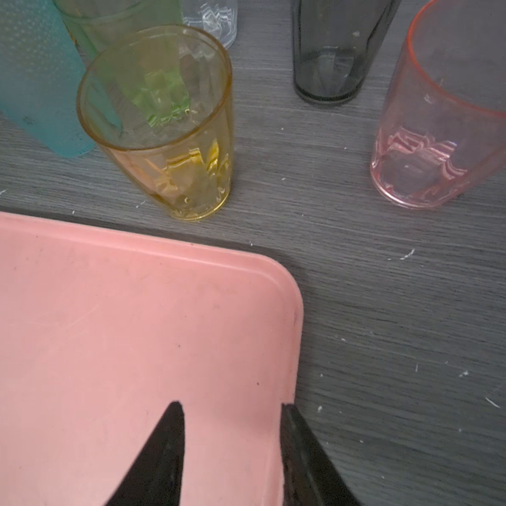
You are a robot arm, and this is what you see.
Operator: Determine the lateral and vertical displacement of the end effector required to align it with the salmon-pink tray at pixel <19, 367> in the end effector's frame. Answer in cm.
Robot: left by 14.8 centimetres, down by 6.6 centimetres
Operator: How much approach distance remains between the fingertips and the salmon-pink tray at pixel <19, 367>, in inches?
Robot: roughly 3.2 inches
